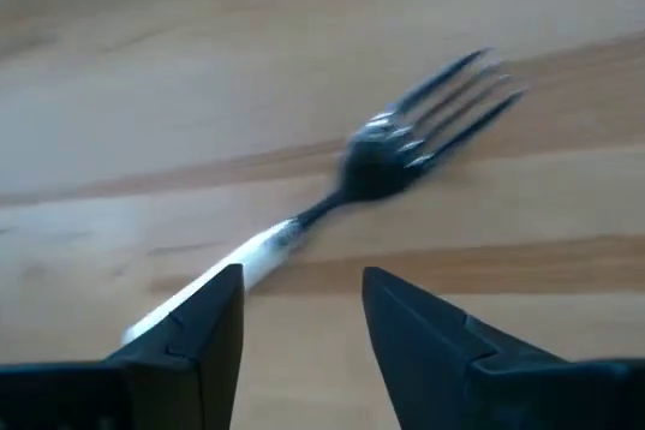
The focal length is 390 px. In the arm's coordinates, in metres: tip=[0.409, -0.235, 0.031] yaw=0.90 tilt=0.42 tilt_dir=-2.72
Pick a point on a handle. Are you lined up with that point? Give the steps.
Handle: pixel (269, 243)
Going straight down, the gripper lands at: (340, 252)
Gap right in the image ~ -0.024 m
Gap up in the image ~ 0.003 m
Image right, in the arm's axes = (cos(yaw), sin(yaw)) = (cos(0.90), sin(0.90)) = (0.622, 0.783)
Image up, in the arm's axes = (-sin(yaw), cos(yaw)) = (-0.783, 0.622)
Move = gap right * image right + gap up * image up = -0.024 * (0.622, 0.783) + 0.003 * (-0.783, 0.622) = (-0.017, -0.017) m
New position = tip + move = (0.409, -0.235) + (-0.017, -0.017) = (0.392, -0.252) m
Distance to move = sqrt((-0.017)**2 + (-0.017)**2) = 0.024 m
Lined up (within 0.02 m)? 0.024 >= 0.02, so no
